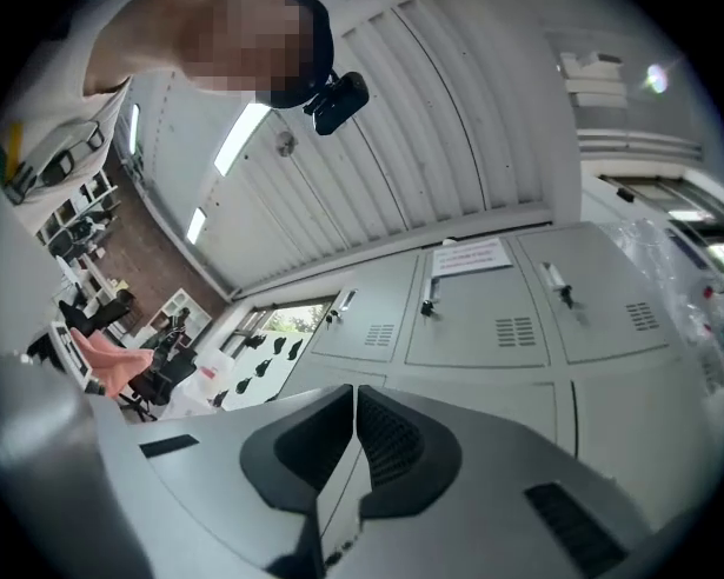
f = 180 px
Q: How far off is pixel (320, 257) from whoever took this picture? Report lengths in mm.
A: Its depth is about 2272 millimetres.
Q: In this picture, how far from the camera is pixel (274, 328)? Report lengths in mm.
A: Somewhere near 2423 millimetres.
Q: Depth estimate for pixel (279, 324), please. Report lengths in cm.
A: Pixel (279, 324) sits about 247.3 centimetres away.
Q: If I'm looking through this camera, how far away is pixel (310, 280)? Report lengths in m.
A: 2.224 metres, roughly.
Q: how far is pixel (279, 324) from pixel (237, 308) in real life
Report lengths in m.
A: 1.460 metres or so.
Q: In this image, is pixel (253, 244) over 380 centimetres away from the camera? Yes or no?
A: No.
